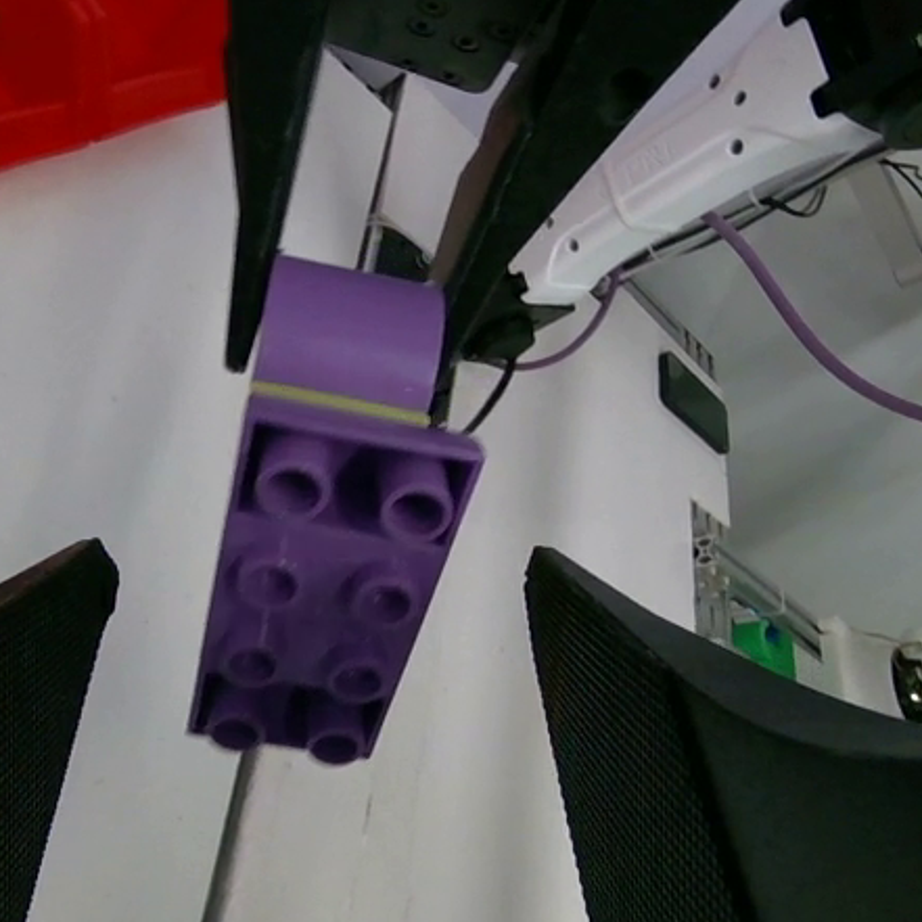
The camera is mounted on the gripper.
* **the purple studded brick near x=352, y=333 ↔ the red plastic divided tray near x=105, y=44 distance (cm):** 37.6
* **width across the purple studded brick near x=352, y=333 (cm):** 3.1
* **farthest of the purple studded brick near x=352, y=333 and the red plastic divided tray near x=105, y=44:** red plastic divided tray
